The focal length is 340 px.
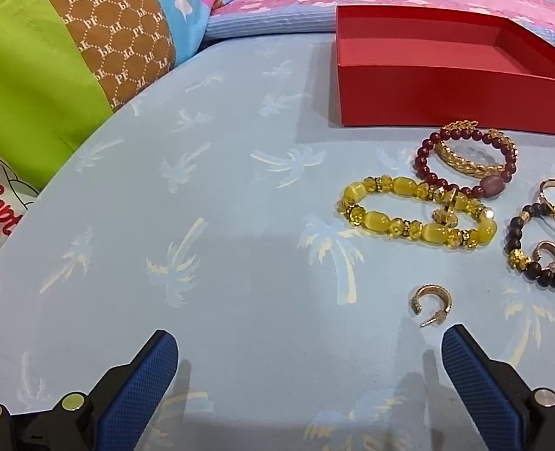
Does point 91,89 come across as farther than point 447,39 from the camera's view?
No

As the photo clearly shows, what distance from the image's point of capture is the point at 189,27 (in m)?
0.424

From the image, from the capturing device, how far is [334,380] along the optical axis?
12.0 cm

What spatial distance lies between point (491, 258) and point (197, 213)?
0.167 m

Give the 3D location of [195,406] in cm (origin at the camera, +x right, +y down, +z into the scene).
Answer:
(-3.5, 7.4, 12.1)

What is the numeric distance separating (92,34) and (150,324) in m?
0.308

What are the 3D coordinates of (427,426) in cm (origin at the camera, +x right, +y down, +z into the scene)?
(5.4, 7.5, 9.9)

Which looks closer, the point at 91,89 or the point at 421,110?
the point at 421,110

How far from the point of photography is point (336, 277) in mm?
153

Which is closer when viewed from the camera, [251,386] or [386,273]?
[251,386]

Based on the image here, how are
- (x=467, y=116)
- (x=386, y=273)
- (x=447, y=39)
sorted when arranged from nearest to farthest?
(x=386, y=273), (x=467, y=116), (x=447, y=39)

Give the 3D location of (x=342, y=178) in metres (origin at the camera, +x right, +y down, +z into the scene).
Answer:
(0.039, -0.028, 0.198)

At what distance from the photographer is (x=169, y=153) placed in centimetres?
25.2

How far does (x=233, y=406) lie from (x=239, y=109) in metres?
0.241

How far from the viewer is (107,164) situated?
0.256 m

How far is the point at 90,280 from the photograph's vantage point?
0.177 metres

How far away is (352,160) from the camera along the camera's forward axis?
0.209 metres

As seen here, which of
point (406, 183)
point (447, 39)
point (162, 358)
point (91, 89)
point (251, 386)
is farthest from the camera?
point (447, 39)

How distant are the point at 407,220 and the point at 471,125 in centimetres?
11.1

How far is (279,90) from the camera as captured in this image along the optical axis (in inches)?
11.80

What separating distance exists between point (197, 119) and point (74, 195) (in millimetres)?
127

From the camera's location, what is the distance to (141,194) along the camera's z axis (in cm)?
22.2

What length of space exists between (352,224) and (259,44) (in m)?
0.367
